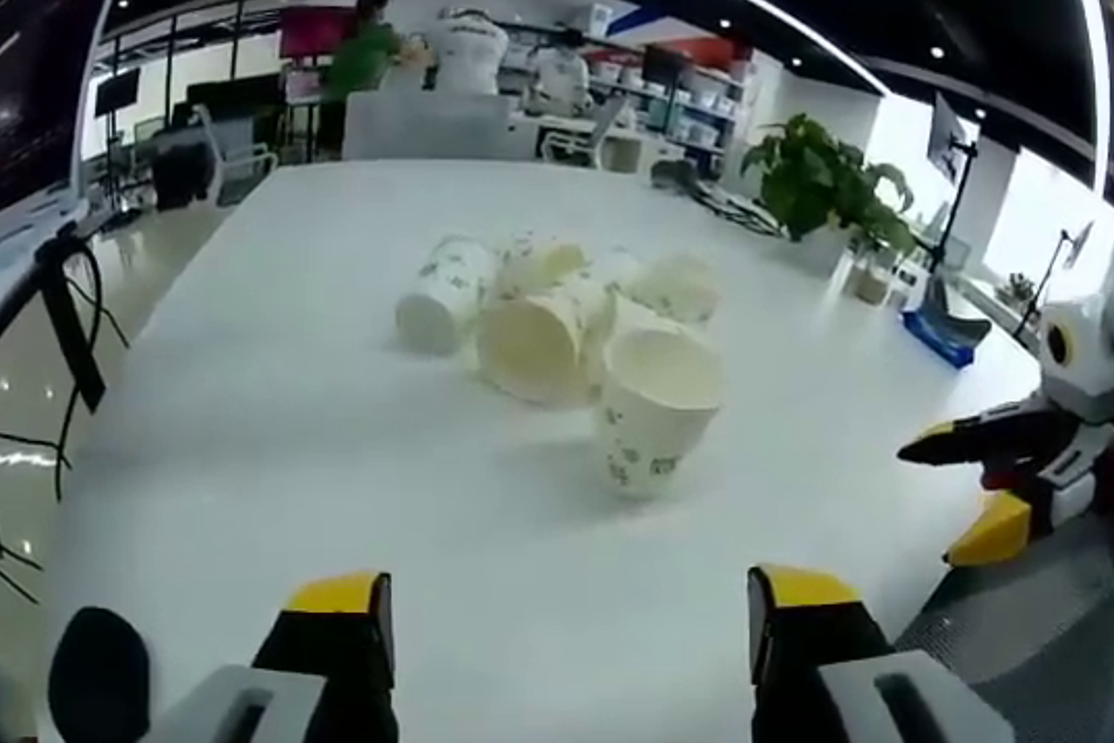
1. how long is the thing, the paper cup at (655, 433)
Options: 9.8 cm | 15.5 cm
9.8 cm
2. What's the grasp width for the paper cup at (655, 433)?
Options: 11.0 cm | 5.7 cm | 2.9 cm
5.7 cm
3. depth from camera for the paper cup at (655, 433)
Options: 10.4 cm | 21.5 cm
21.5 cm
